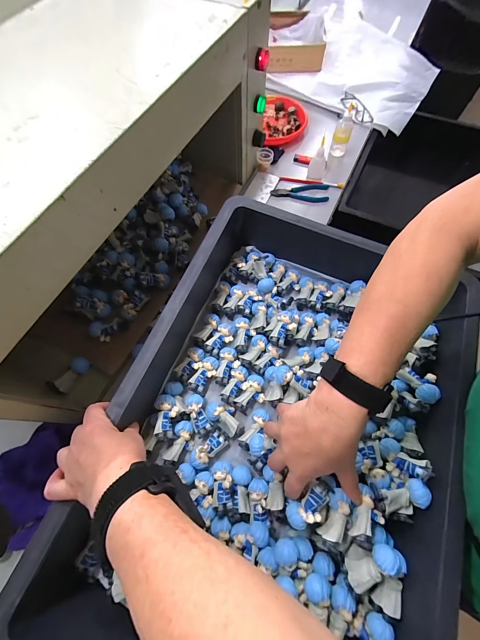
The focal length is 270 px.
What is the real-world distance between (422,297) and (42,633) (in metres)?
0.467

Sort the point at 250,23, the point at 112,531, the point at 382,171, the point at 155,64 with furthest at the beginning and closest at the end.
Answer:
1. the point at 382,171
2. the point at 250,23
3. the point at 155,64
4. the point at 112,531

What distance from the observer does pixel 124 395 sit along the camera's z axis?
0.327 m

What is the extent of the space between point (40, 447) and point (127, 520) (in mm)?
298

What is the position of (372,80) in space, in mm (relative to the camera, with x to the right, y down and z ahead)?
(384, -697, 791)

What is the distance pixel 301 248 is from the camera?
492 millimetres

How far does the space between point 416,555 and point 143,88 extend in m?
0.603

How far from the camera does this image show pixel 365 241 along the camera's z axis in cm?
42.3

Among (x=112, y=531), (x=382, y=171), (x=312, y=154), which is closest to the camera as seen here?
(x=112, y=531)

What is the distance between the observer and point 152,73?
1.040ft

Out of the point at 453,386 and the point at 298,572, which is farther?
the point at 453,386

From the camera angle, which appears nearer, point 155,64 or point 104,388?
point 155,64

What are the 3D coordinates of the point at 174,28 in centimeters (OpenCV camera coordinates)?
(-8.5, -38.1, 35.5)

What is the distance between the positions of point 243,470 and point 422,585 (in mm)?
220

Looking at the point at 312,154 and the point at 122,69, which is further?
the point at 312,154

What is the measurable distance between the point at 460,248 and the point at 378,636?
1.284 feet

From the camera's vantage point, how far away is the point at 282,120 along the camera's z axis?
0.724 metres

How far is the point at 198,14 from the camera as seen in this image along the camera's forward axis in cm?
37.8

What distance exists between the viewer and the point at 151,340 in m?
0.351

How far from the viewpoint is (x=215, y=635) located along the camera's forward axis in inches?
4.87

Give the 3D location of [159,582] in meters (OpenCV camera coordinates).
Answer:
(-0.044, 0.144, 0.149)

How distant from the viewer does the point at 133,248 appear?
518 mm

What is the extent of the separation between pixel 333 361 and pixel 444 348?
0.717ft
